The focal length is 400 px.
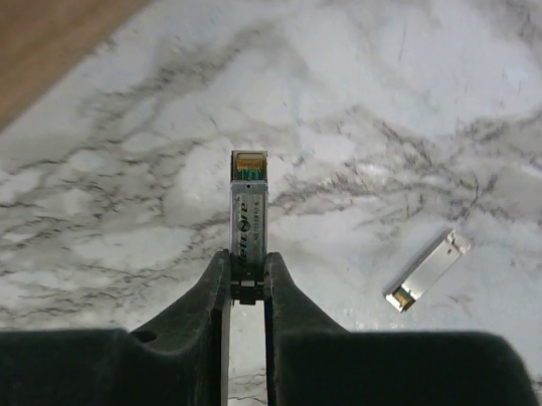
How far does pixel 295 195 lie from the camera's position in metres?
0.238

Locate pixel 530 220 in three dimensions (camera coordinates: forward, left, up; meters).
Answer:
(0.231, -0.153, -0.010)

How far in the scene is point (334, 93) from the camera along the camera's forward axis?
23.7cm

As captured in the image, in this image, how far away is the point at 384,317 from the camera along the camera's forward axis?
0.236 metres

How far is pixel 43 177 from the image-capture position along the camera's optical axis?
0.809 feet

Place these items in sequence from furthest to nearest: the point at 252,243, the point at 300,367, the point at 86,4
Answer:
1. the point at 86,4
2. the point at 252,243
3. the point at 300,367

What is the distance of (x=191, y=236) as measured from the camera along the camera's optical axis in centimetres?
24.2

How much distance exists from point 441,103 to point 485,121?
28mm

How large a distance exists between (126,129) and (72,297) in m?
0.112

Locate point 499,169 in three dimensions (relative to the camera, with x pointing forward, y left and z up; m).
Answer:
(0.232, -0.135, 0.020)

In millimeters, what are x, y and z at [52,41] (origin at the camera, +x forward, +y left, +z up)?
(233, 130, 96)

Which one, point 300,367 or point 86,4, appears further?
point 86,4

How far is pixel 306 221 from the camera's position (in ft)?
0.781

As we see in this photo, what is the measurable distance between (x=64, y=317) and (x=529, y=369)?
287 millimetres

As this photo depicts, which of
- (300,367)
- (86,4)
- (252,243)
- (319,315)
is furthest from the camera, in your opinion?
(86,4)

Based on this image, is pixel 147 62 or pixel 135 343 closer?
pixel 135 343

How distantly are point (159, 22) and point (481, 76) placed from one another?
0.196m

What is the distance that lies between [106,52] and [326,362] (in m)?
0.260

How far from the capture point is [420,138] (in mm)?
234

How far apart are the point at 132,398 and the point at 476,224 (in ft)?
0.770

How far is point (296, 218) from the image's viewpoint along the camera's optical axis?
23.8cm

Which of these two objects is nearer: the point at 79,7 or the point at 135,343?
the point at 135,343

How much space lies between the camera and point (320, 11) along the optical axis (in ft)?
0.779
